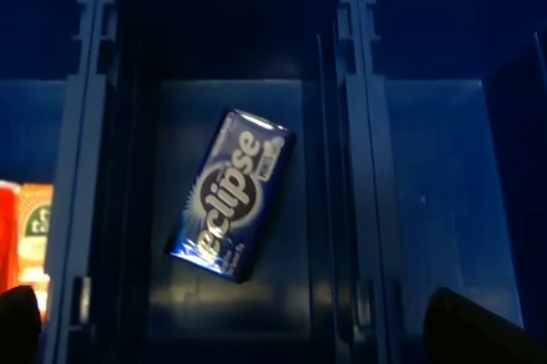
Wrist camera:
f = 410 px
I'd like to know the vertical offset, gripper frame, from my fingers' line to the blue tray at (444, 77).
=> 0.9 cm up
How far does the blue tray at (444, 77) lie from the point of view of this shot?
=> 22.5 cm
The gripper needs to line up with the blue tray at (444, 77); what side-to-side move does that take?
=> 11.3 cm to the right
